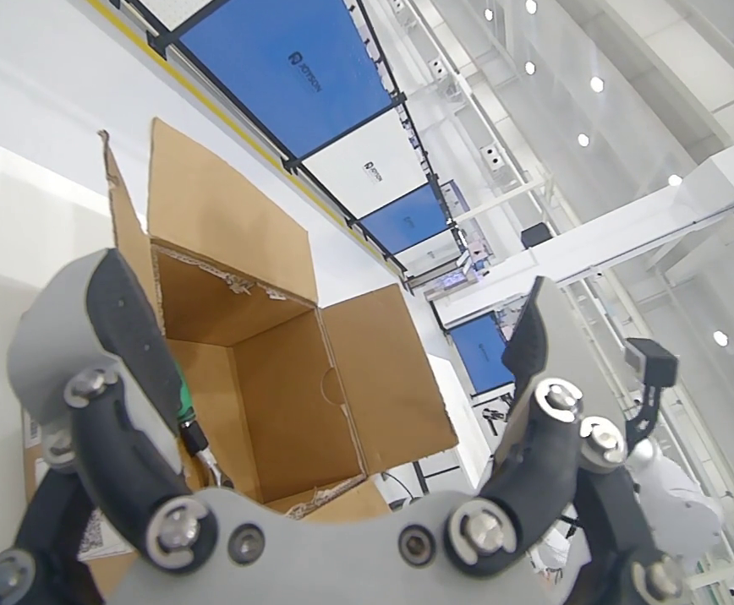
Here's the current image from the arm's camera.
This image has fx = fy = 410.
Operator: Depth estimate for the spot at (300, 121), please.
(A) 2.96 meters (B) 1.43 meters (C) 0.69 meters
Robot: (A)
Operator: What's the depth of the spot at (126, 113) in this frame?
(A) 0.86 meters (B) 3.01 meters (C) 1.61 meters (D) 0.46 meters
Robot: (C)
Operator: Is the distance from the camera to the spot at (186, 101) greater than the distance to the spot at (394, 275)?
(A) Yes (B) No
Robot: (B)
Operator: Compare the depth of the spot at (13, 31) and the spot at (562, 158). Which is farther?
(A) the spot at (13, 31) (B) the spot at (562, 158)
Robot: (B)
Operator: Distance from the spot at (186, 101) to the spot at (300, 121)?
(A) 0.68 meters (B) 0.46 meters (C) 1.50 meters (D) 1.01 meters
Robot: (D)
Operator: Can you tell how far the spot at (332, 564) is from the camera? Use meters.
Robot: 0.06 meters
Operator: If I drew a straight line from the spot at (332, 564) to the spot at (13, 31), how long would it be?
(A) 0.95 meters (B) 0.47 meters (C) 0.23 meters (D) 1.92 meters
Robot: (D)
